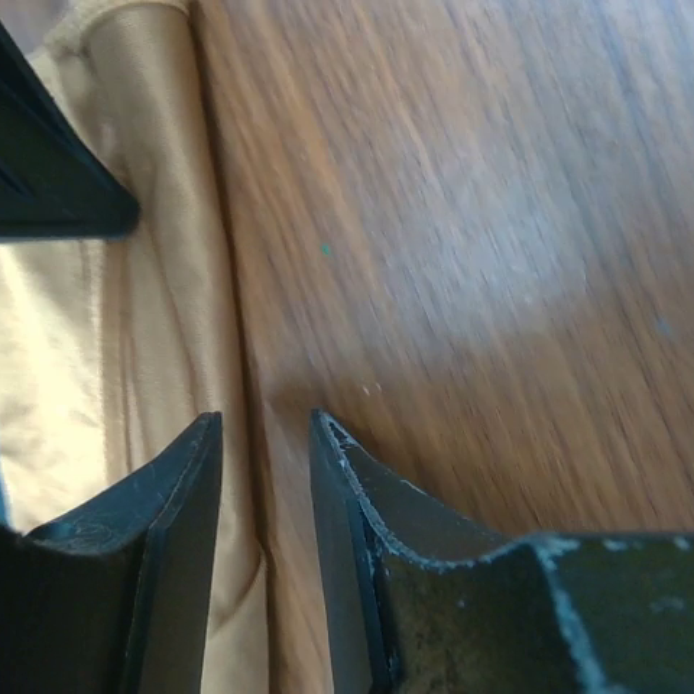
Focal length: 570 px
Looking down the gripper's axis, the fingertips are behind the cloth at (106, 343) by 0.053 meters.
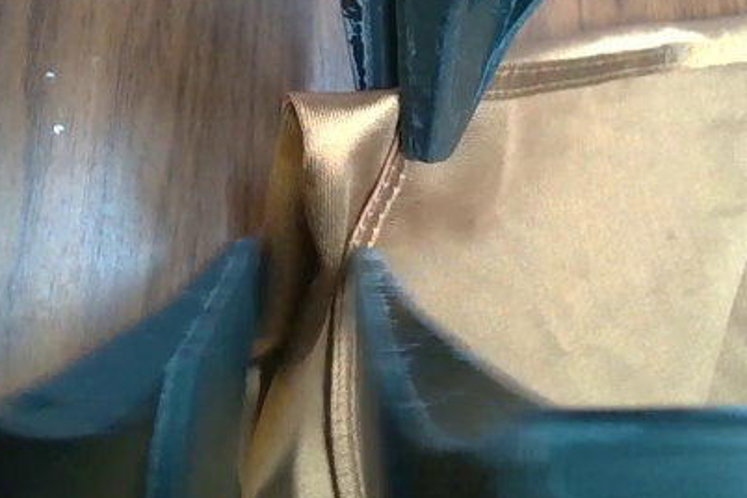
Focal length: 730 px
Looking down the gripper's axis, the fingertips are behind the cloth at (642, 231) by 0.043 meters.
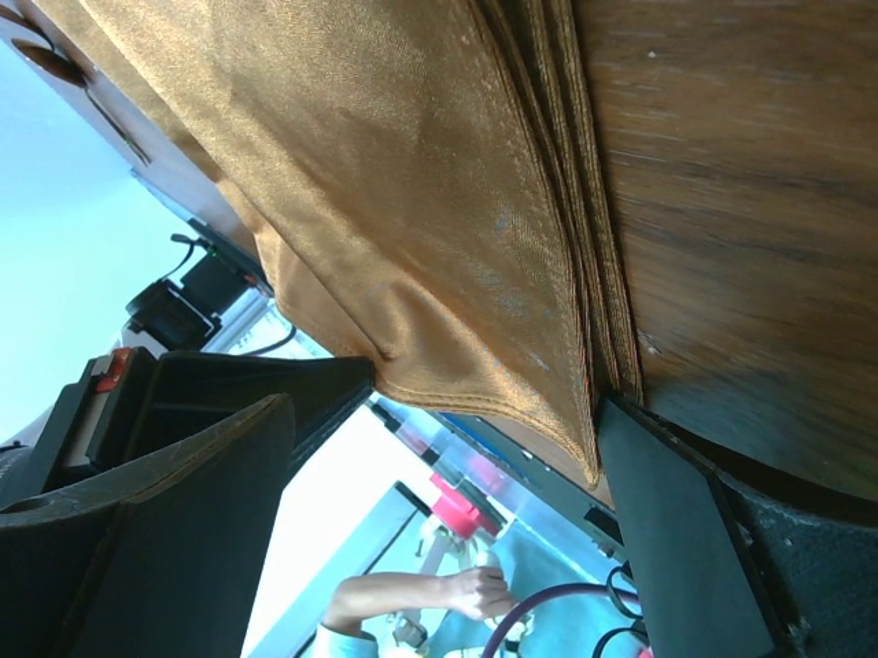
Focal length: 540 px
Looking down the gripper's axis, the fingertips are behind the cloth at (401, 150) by 0.016 meters.
